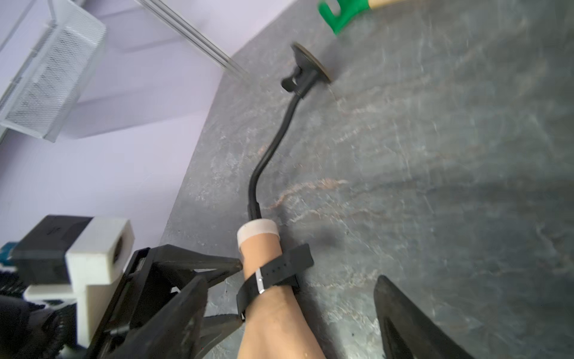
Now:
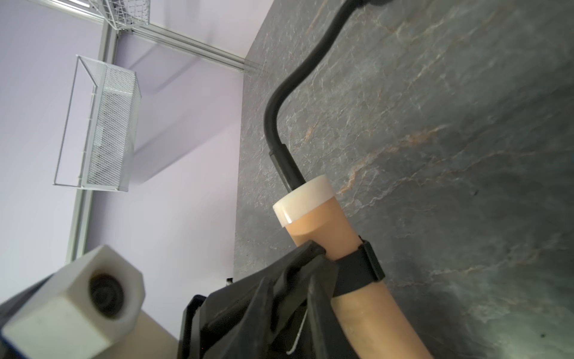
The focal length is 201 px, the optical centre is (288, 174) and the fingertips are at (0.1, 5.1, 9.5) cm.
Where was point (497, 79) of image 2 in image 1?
[376, 162]
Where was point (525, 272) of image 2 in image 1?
[356, 292]
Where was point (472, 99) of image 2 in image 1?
[362, 169]
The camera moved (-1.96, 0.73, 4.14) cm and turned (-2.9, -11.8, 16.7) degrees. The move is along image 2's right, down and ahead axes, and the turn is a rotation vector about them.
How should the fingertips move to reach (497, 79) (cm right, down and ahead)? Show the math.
In image 1: (376, 162)
Lens distortion: small
Corrected for the turn = (376, 162) rotated by (2.9, 11.8, -16.7) degrees = (421, 115)
Disparity in x = 421 - 497 = -76 px
Pixels from centre = 421 - 288 = 133 px
Depth = (focal length · move right - pixels from centre · move ahead) / disparity = (201 · (-1.96) - 133 · 4.14) / (-76) = (-393.96 - 550.62) / (-76) = -944.58 / (-76) = 12.4 cm
Right of the camera ≈ 12.9 cm
Down from the camera ≈ -5.5 cm
Offset = (right, down, depth) - fingertips = (12.9, -5.5, 12.4) - (0.1, 5.1, 9.5) = (12.8, -10.6, 2.9) cm
Between the fingers? no
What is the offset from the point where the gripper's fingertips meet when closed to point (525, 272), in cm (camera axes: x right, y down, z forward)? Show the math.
In image 1: (356, 292)
Lens distortion: small
Corrected for the turn = (356, 292) rotated by (2.9, 11.8, -16.7) degrees = (437, 259)
Disparity in x = 437 - 525 = -88 px
Pixels from centre = 437 - 288 = 149 px
Depth = (focal length · move right - pixels from centre · move ahead) / disparity = (201 · (-1.96) - 149 · 4.14) / (-88) = (-393.96 - 616.86) / (-88) = -1010.82 / (-88) = 11.5 cm
Right of the camera ≈ 13.6 cm
Down from the camera ≈ 5.3 cm
Offset = (right, down, depth) - fingertips = (13.6, 5.3, 11.5) - (0.1, 5.1, 9.5) = (13.5, 0.2, 2.0) cm
Between the fingers? no
